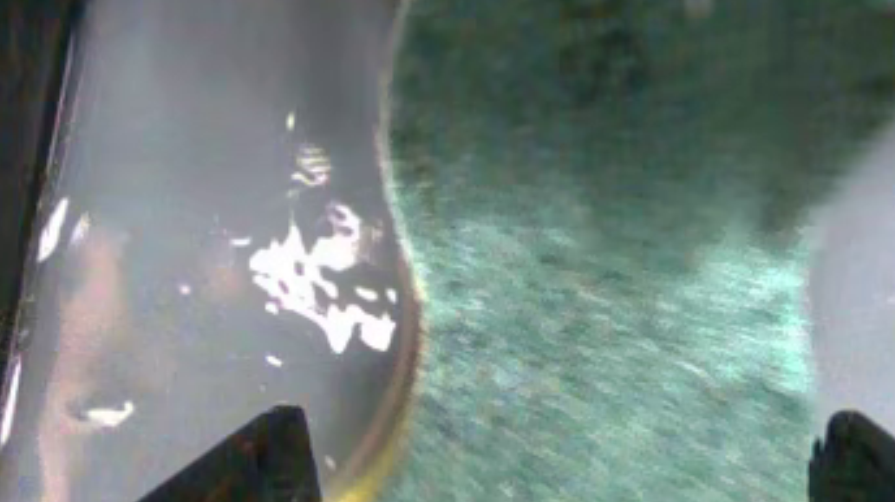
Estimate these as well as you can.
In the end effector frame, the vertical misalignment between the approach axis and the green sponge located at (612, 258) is 0.7 cm up.
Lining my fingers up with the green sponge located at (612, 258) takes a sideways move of 0.7 cm right.
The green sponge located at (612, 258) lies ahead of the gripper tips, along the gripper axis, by 2.9 cm.
